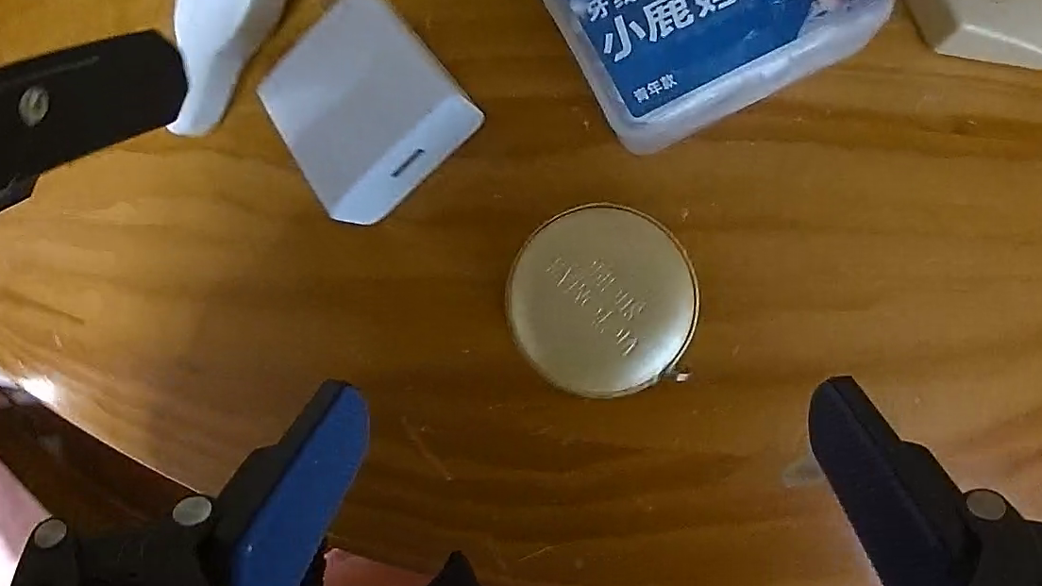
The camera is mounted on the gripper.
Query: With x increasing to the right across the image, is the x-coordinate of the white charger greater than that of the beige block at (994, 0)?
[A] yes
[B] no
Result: B
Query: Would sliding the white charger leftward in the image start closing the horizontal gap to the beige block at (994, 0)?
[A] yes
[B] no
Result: B
